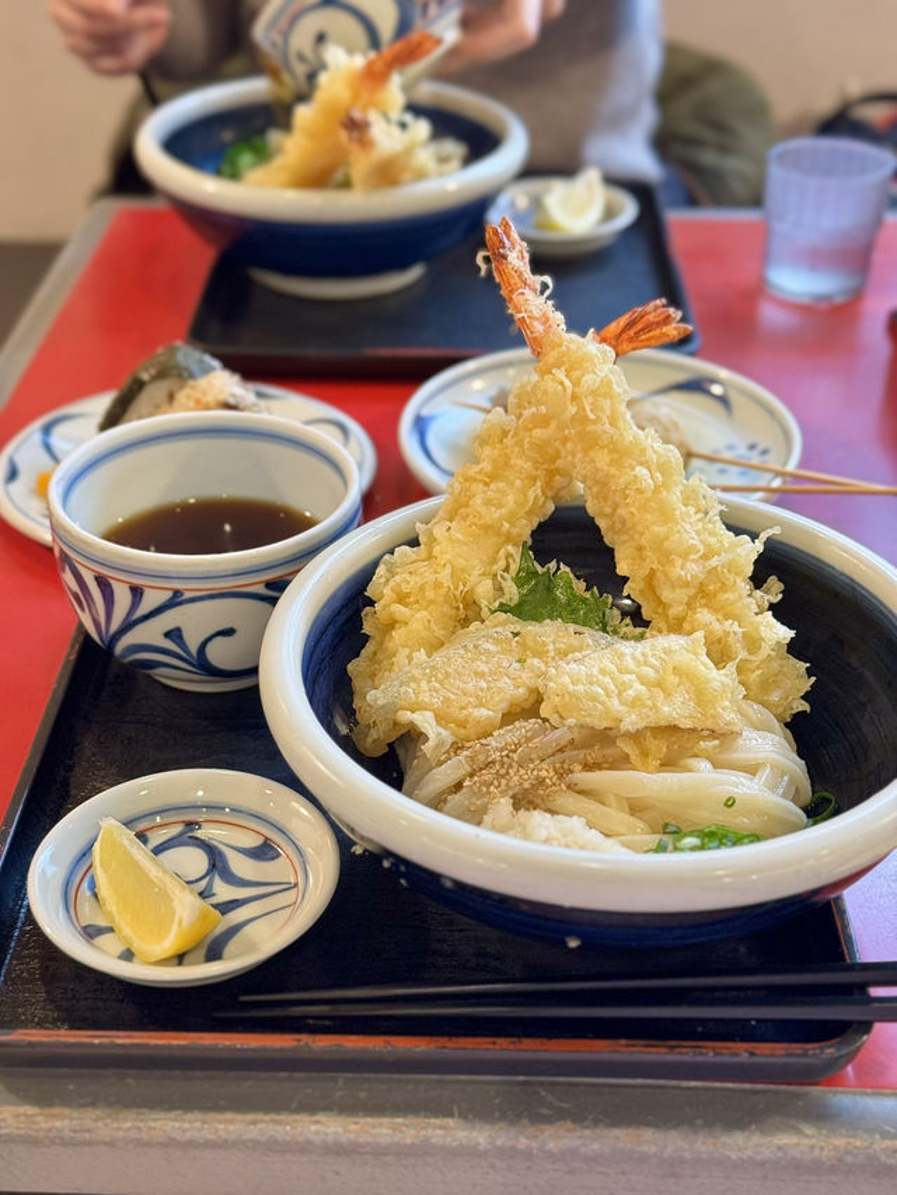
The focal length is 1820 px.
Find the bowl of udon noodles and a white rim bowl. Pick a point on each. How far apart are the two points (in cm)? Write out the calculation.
Bowl of udon noodles: pixel (334, 175), depth: about 105.4 cm
White rim bowl: pixel (328, 199), depth: about 98.9 cm
Gap across the image: about 2.8 cm
Depth gap = 105.4 - 98.9 = 6.5 cm
Straight-line distance = sqrt(gap across the image^2 + depth gap^2) = sqrt(2.8^2 + 6.5^2) = 7.1 cm
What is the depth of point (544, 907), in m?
0.628
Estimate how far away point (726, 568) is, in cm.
72.2
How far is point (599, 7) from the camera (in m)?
1.350
